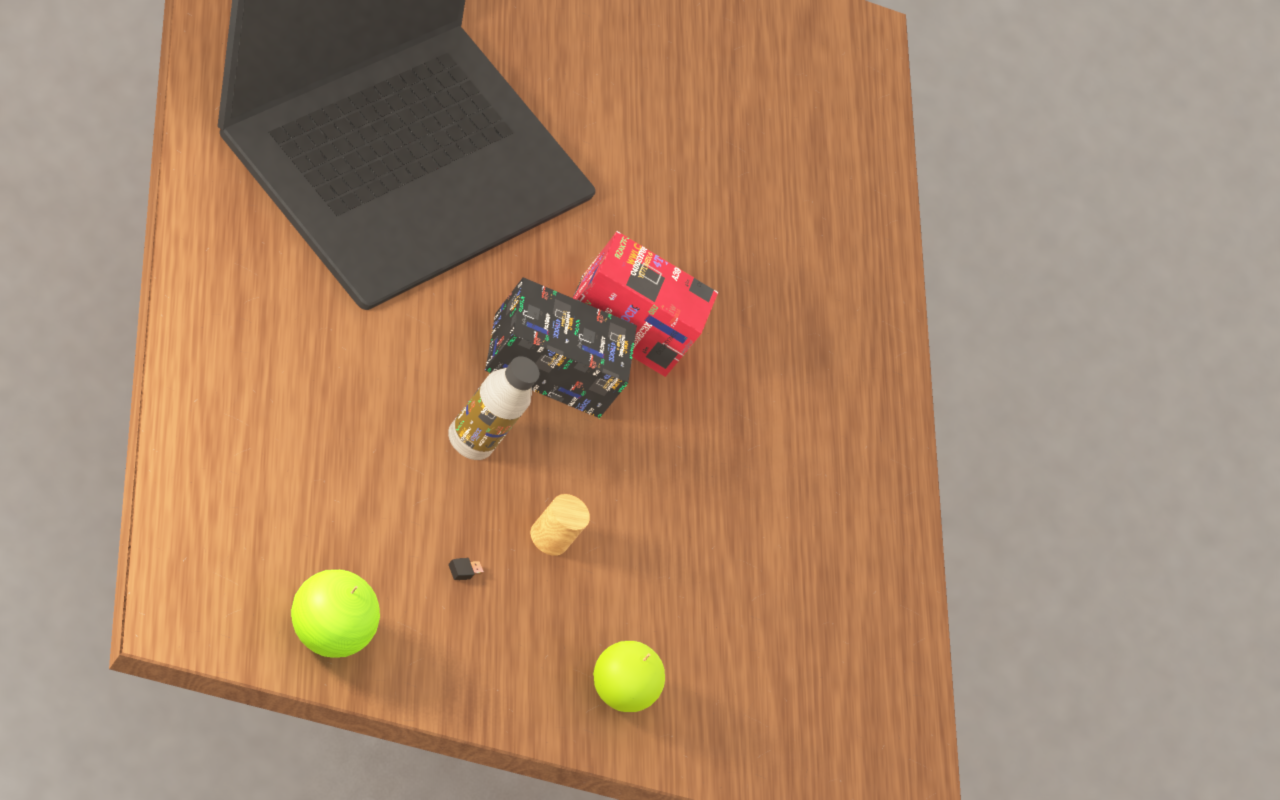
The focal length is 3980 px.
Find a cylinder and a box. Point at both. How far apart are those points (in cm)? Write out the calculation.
Cylinder: at (560, 524), depth ≈ 377.7 cm
Box: at (564, 346), depth ≈ 388.2 cm
Offset across the image ≈ 17.0 cm
Depth offset = 388.2 − 377.7 = 10.5 cm
Distance = √(offset across the image² + depth offset²) = √(17.0² + 10.5²) = 20.0 cm
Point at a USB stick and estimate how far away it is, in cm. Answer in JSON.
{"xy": [464, 568], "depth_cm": 373.9}
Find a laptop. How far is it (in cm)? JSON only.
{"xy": [387, 137], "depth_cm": 400.5}
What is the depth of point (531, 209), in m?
4.044
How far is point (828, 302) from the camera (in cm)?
418.7
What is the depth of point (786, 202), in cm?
424.4
